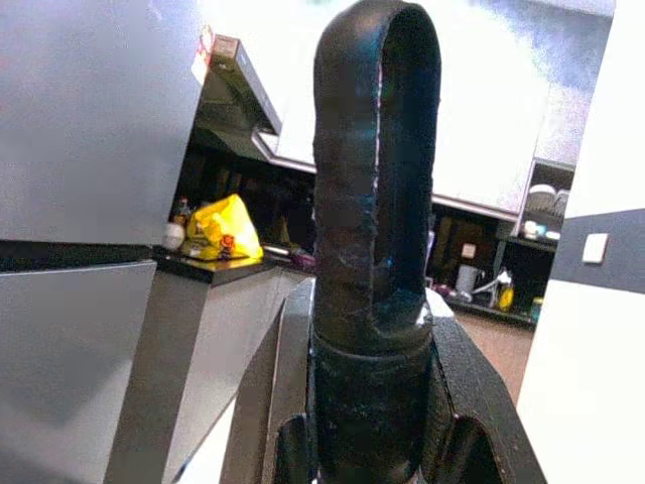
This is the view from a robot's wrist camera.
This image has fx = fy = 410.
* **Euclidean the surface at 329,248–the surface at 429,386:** 3.1 cm.
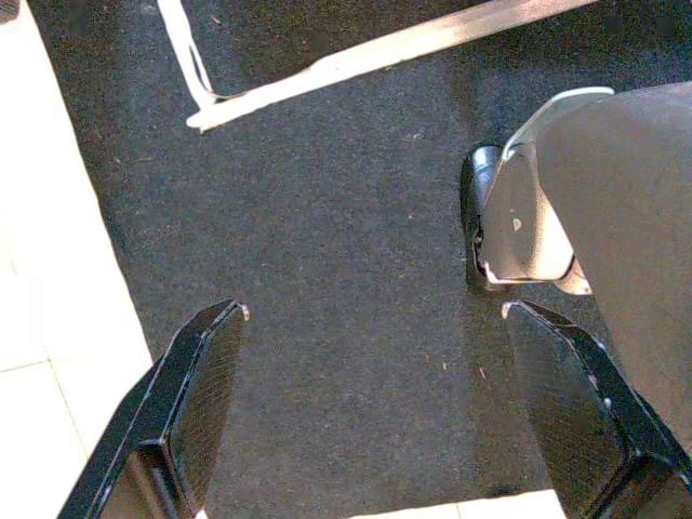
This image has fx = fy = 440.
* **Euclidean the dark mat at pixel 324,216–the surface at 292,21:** 24.4 cm.
